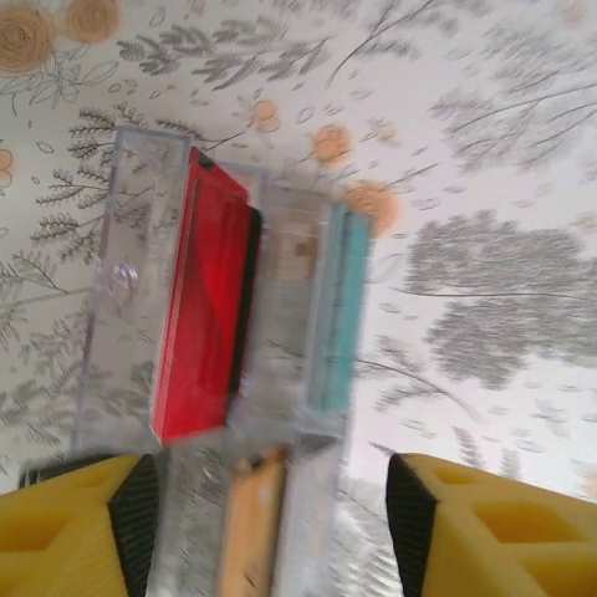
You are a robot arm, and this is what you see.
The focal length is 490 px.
> how much sideways and how much vertical for the gripper to target the orange card at (253, 524)
Answer in meters.
0.005 metres to the left, 0.073 metres down
> Which way, and how far, should the hand shift sideways to be centered on the pale grey card at (290, 266) in meters?
0.010 metres to the right
> Is it a move to the right to line the TCP up with the credit cards at (235, 323)? True or false?
false
> In this image, is the black card at (249, 280) less than 0.14 metres from the tips of the fingers? True or false?
true
> Must the end effector translate rightward to align with the red card at (199, 312)? True or false?
false
> What's the approach-axis offset to the teal card at (340, 305) from the fingertips in meters?
0.107 metres
